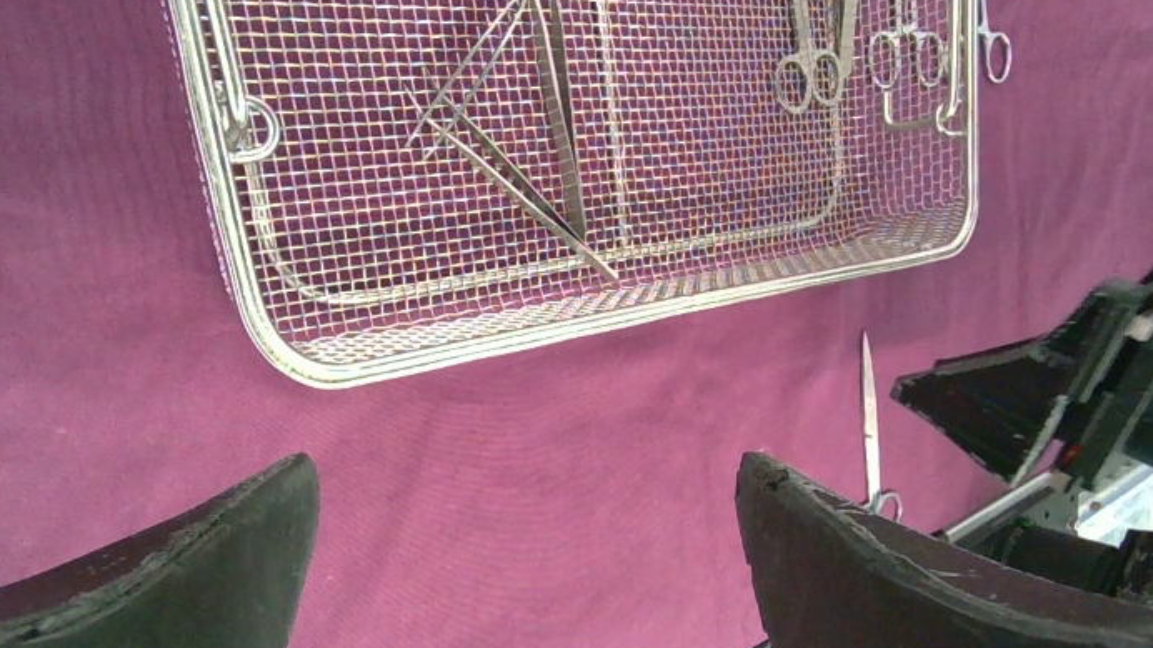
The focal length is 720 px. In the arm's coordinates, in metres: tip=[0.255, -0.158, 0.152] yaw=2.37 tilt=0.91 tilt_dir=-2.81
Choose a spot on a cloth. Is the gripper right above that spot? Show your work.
Cloth: pixel (55, 395)
Going straight down, the gripper lands at: (340, 396)
Error right in the image ≈ -0.091 m
Error up in the image ≈ 0.006 m
Image right, in the arm's axes = (cos(yaw), sin(yaw)) = (cos(2.37), sin(2.37)) = (-0.717, 0.697)
Image up, in the arm's axes = (-sin(yaw), cos(yaw)) = (-0.697, -0.717)
Move = error right × image right + error up × image up = -0.091 × (-0.717, 0.697) + 0.006 × (-0.697, -0.717) = (0.061, -0.068) m
Target = tip + move = (0.255, -0.158) + (0.061, -0.068) = (0.316, -0.226) m
Length of the move = √(0.061² + (-0.068)²) = 0.091 m
Lined up (within 0.02 m)? 0.091 ≥ 0.02, so no
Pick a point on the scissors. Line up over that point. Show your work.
Scissors: pixel (890, 495)
Going straight down, the gripper lands at: (340, 396)
Error right in the image ≈ 0.352 m
Error up in the image ≈ -0.088 m
Image right, in the arm's axes = (cos(yaw), sin(yaw)) = (cos(2.37), sin(2.37)) = (-0.717, 0.697)
Image up, in the arm's axes = (-sin(yaw), cos(yaw)) = (-0.697, -0.717)
Move = error right × image right + error up × image up = 0.352 × (-0.717, 0.697) + (-0.088) × (-0.697, -0.717) = (-0.191, 0.308) m
Target = tip + move = (0.255, -0.158) + (-0.191, 0.308) = (0.064, 0.150) m
Length of the move = √((-0.191)² + 0.308²) = 0.362 m
Lined up to begin with (within 0.02 m)? 0.362 ≥ 0.02, so no
